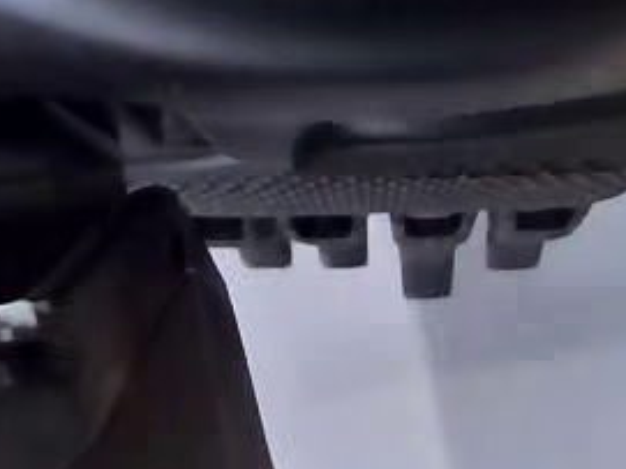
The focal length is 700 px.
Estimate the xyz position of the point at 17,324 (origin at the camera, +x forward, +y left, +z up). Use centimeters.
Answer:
(5.2, 2.2, -0.7)

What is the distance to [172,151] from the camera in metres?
0.08

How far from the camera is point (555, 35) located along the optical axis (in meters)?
0.06

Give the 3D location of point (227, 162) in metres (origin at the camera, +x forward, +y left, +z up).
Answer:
(0.080, 0.009, 0.008)

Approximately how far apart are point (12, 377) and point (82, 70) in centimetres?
2.6

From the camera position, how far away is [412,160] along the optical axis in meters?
0.07

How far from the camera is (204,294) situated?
0.08 metres

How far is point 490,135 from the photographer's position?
6.9 centimetres

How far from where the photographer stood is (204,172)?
0.269ft

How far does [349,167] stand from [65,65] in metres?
0.03

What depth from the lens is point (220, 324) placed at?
0.254 feet

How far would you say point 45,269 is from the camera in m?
0.06

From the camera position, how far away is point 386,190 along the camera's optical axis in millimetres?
88

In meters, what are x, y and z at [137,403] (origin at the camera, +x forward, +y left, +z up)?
(0.059, 0.015, -0.015)

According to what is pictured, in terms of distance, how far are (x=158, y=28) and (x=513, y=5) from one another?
2.7 cm
